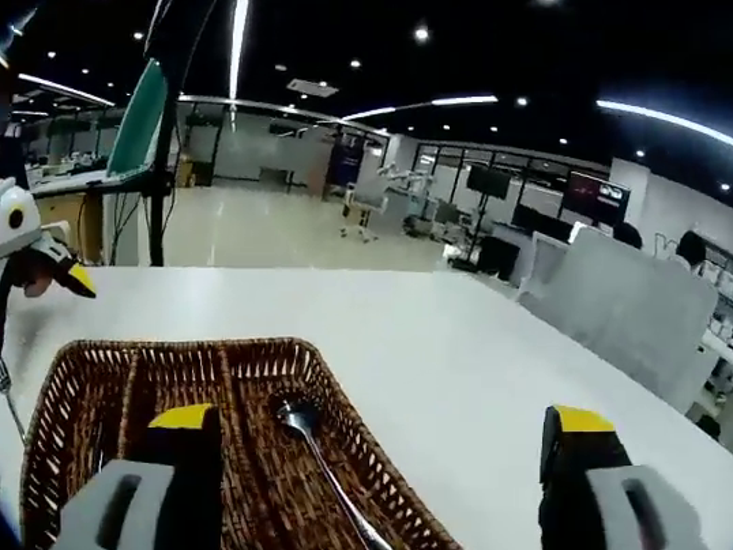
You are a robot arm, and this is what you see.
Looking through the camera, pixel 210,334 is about 0.307 meters away.
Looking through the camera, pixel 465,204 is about 5.064 meters away.
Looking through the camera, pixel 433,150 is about 5.264 meters away.
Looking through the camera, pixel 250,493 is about 0.135 meters away.
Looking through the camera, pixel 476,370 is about 0.351 meters away.
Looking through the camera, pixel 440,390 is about 0.304 meters away.
